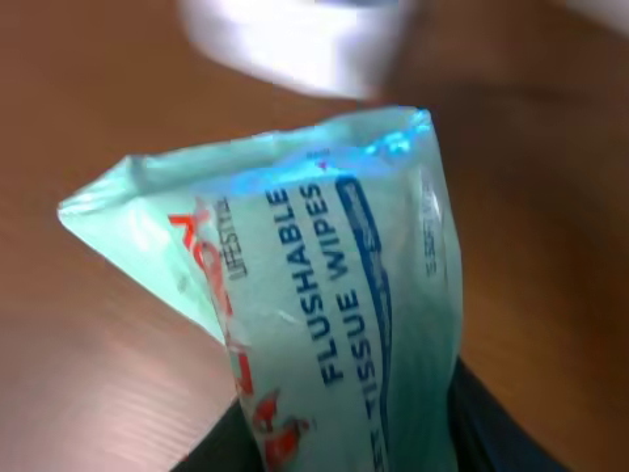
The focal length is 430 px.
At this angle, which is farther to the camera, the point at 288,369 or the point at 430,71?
the point at 430,71

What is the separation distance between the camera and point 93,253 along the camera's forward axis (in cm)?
27.1

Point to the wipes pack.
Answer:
[319,264]

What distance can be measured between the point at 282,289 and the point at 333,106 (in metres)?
0.232

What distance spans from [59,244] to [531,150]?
310 millimetres

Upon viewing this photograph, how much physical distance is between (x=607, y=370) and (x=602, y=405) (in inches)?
0.94

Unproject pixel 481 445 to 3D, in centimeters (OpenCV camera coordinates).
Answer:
(2.4, 3.1, 6.0)

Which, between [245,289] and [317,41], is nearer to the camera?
[245,289]

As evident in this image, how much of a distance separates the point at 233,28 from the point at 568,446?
353mm

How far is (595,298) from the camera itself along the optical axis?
274 mm

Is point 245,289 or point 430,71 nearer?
point 245,289

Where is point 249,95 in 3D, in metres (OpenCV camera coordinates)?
(-0.041, -0.091, 0.278)

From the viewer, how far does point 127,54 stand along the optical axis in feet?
0.914

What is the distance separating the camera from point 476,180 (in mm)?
278

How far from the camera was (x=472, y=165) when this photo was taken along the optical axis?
27.8 centimetres

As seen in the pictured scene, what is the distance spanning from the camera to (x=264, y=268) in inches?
2.63

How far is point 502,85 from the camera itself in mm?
282

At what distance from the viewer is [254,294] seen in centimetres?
6.6
